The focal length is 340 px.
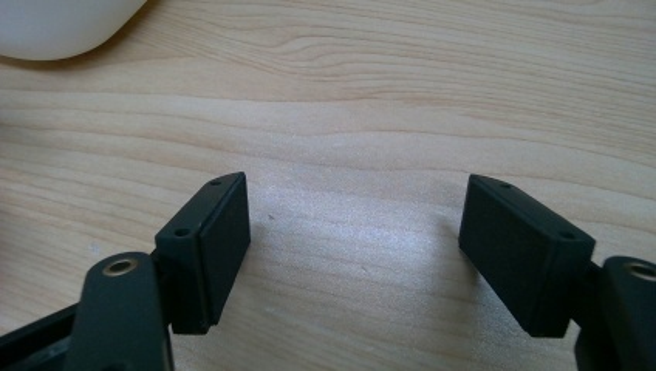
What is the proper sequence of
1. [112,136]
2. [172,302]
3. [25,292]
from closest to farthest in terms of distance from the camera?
[172,302]
[25,292]
[112,136]

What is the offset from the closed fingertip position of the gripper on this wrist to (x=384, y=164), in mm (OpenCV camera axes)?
(11, -14, 6)

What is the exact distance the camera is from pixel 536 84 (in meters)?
0.139

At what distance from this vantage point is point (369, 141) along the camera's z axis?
0.405ft

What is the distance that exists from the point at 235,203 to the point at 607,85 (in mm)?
158

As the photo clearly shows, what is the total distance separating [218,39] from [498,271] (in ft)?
0.466

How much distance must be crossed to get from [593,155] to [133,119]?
0.564 feet

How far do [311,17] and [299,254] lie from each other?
0.373ft

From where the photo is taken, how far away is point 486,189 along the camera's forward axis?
81 millimetres

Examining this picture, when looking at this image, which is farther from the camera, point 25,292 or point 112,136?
point 112,136

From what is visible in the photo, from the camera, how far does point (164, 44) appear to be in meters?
0.148

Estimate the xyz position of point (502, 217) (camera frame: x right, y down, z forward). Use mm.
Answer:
(39, 7, 75)

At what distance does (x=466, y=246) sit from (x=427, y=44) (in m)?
0.095

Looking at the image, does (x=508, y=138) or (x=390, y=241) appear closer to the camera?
(x=390, y=241)

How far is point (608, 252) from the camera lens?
105mm

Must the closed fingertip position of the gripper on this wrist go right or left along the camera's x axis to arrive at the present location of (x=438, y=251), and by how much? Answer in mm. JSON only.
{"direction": "right", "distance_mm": 25}

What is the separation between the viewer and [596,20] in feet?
0.523

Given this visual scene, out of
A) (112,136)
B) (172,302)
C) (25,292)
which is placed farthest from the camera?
(112,136)

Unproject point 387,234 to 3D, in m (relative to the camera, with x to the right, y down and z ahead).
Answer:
(0.019, 0.015, 0.106)

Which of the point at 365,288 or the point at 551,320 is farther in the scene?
the point at 365,288

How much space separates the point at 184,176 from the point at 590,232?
0.447 feet

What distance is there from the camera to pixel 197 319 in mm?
65

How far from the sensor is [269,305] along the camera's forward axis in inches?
3.75

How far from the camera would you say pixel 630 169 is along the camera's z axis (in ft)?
0.393

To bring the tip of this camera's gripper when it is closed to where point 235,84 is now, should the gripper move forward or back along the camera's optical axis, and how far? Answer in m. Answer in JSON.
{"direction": "forward", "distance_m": 0.024}

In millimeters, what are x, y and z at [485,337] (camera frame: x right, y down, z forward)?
(43, 42, 92)

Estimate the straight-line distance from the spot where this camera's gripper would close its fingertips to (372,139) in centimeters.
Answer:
2.7
